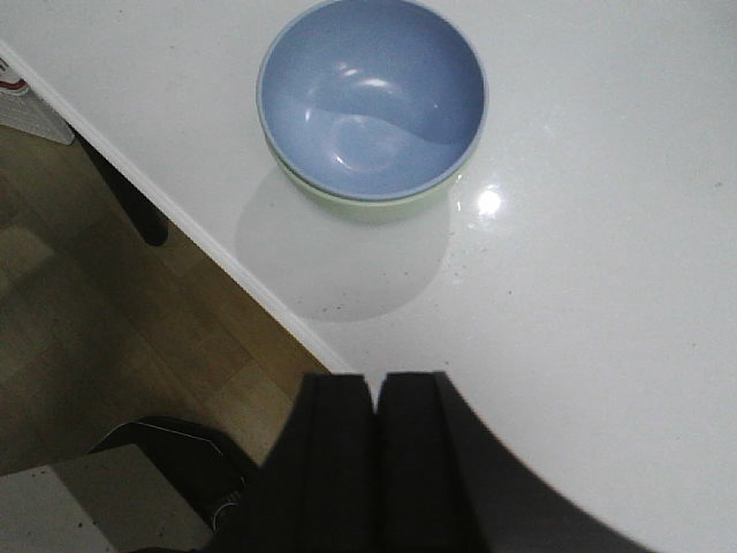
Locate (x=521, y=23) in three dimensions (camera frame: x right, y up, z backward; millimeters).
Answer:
(124, 190, -454)

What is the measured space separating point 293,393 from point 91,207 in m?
0.646

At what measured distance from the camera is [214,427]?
1100mm

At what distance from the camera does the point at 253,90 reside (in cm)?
42.7

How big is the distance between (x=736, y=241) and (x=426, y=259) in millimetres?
199

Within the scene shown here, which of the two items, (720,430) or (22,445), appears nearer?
(720,430)

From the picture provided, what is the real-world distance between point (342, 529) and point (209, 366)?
1.137 metres

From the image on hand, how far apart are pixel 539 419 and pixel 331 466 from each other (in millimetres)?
264

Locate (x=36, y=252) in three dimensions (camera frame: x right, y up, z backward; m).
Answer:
(-0.726, 0.023, -1.264)

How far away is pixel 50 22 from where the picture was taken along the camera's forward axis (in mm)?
459

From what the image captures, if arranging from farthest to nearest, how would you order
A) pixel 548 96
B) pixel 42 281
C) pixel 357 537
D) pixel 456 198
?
pixel 42 281 > pixel 548 96 > pixel 456 198 > pixel 357 537

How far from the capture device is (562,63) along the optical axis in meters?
0.435

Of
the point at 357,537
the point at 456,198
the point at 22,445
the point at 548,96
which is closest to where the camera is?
the point at 357,537

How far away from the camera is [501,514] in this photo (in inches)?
2.90

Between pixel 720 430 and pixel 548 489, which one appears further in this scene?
pixel 720 430

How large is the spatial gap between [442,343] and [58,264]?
45.80 inches

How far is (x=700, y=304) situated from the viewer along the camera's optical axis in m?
0.348

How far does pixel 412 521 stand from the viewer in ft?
0.255

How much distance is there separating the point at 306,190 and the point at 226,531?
26.6 centimetres

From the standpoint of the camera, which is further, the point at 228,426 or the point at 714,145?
the point at 228,426

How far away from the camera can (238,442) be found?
108.6cm

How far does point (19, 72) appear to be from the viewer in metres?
0.437

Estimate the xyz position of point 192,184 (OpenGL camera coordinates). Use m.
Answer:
(-0.118, 0.054, -0.391)
